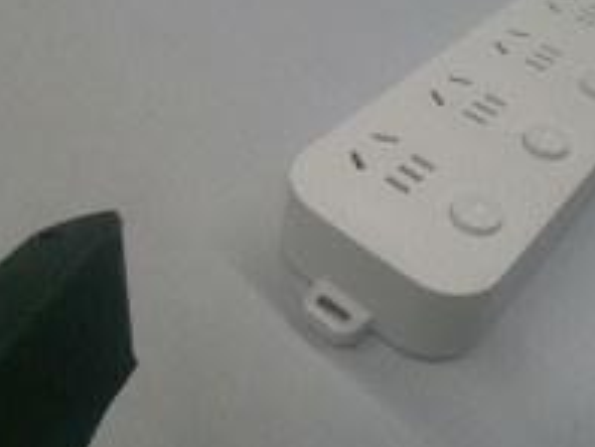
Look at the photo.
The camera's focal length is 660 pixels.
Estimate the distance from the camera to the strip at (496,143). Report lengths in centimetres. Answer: 19.8 centimetres
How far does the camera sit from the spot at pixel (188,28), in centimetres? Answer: 28.0 centimetres
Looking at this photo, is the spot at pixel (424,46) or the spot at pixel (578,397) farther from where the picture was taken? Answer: the spot at pixel (424,46)
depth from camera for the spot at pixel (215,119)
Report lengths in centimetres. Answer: 24.4 centimetres
